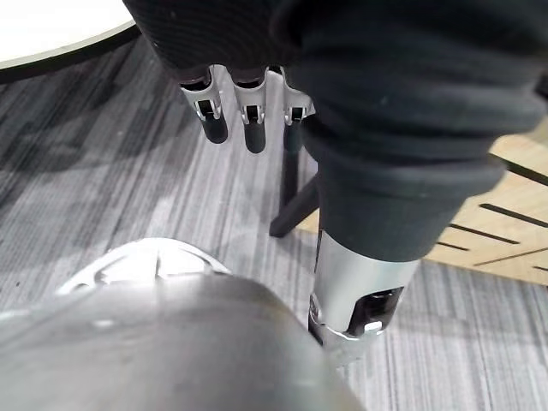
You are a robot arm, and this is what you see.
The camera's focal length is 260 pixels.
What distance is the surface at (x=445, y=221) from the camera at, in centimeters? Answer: 6.2 centimetres
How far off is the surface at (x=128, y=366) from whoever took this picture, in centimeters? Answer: 11.8 centimetres
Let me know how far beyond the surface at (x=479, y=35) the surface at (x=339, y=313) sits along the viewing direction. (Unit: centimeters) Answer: 5.1 centimetres
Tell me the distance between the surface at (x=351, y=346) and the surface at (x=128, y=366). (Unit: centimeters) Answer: 10.0 centimetres
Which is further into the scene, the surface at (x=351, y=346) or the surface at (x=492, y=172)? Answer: the surface at (x=351, y=346)
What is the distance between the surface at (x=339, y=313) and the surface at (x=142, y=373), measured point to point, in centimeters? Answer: 9.3 centimetres
